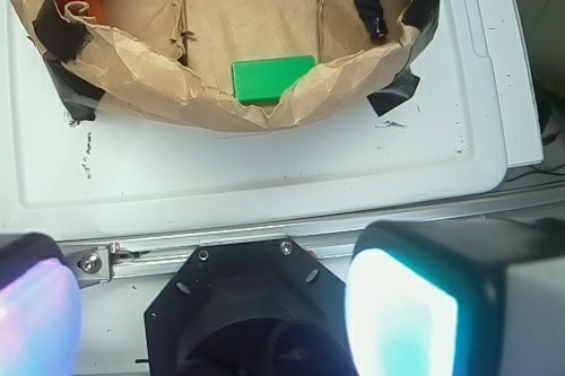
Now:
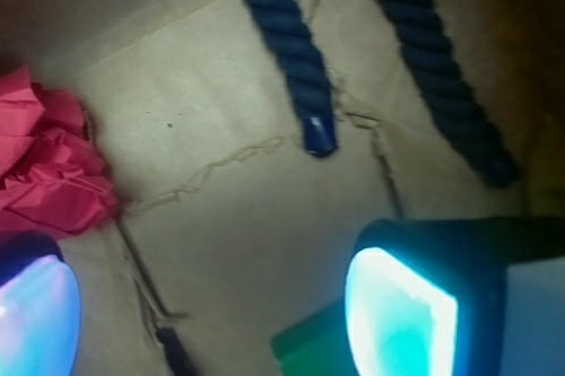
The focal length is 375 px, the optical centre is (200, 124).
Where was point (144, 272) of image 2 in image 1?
[184, 12]
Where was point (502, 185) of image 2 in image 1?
[376, 37]
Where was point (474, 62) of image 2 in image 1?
out of view
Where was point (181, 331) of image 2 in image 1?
[190, 46]
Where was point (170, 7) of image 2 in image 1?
out of view
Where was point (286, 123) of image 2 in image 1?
out of view
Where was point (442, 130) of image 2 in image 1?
[355, 3]
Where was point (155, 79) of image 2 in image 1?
out of view
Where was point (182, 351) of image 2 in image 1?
[187, 55]
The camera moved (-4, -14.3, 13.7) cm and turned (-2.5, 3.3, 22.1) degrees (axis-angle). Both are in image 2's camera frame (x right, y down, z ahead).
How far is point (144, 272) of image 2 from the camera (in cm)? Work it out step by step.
Same point in image 1: (184, 12)
Lens distortion: small
With the camera's turn undone = (184, 12) rotated by (2.5, -3.3, -22.1) degrees = (117, 12)
Parallax in y = 12 - 272 = -260 px
Pixels from centre = 12 - 124 = -112 px
Depth = (focal length * move down - pixels from centre * move ahead) / parallax = (375 * (-14.3) - (-112) * 13.7) / (-260) = (-5362.5 - (-1534.4)) / (-260) = -3828.1 / (-260) = 14.7 cm
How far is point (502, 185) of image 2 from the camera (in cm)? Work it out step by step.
Same point in image 1: (376, 37)
Lens distortion: too large to triangulate
Depth by eye ~ 14.0 cm
